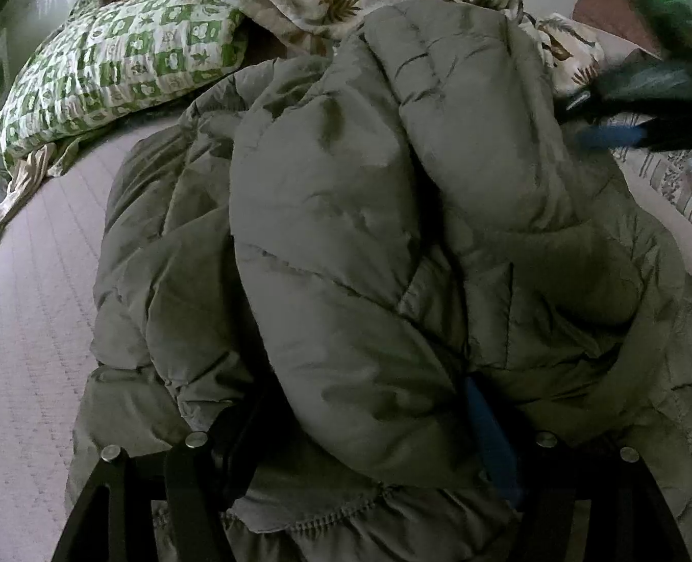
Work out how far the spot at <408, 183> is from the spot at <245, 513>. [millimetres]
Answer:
116
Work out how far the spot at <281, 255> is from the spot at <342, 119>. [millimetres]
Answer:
49
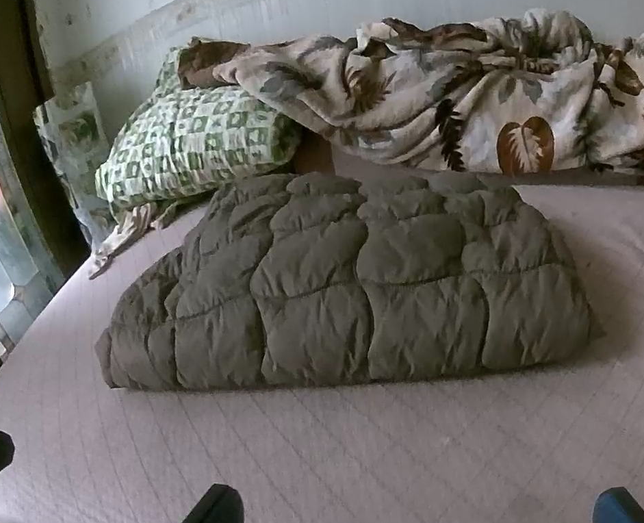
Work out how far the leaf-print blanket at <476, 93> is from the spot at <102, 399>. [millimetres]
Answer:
807
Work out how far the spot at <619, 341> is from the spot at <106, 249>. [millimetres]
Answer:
977
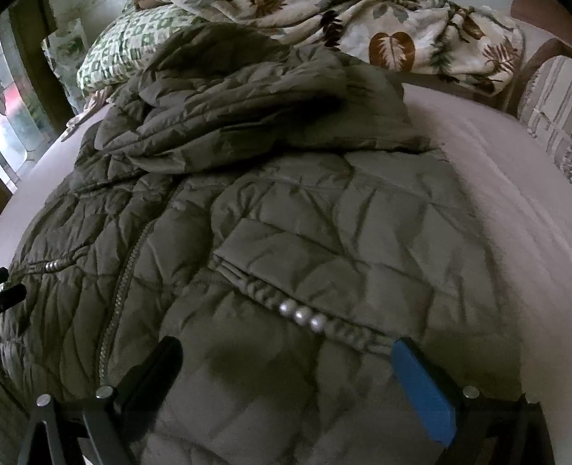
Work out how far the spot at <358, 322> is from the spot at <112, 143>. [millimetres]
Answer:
267
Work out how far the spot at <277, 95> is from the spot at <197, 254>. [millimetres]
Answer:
137
